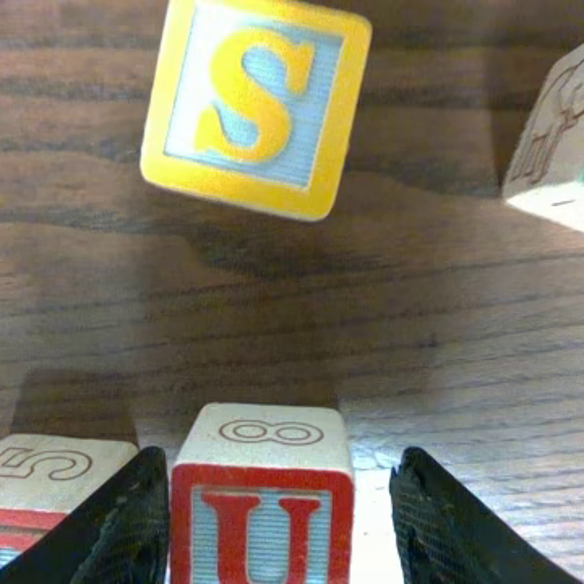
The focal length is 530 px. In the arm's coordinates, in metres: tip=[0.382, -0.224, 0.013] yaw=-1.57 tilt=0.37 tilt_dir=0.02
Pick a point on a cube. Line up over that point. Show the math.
Cube: at (263, 57)
Where the gripper would land: (270, 478)
Error right in the image ~ -0.002 m
Error up in the image ~ 0.069 m
Image right, in the arm's axes = (cos(yaw), sin(yaw)) = (cos(-1.57), sin(-1.57)) = (0.001, -1.000)
Image up, in the arm's axes = (-sin(yaw), cos(yaw)) = (1.000, 0.001)
Move = error right * image right + error up * image up = -0.002 * (0.001, -1.000) + 0.069 * (1.000, 0.001) = (0.069, 0.002) m
Goal = tip + move = (0.382, -0.224) + (0.069, 0.002) = (0.451, -0.222) m
Distance to move = sqrt(0.069**2 + 0.002**2) = 0.069 m
Lined up before the move (within 0.02 m)? 0.069 >= 0.02, so no
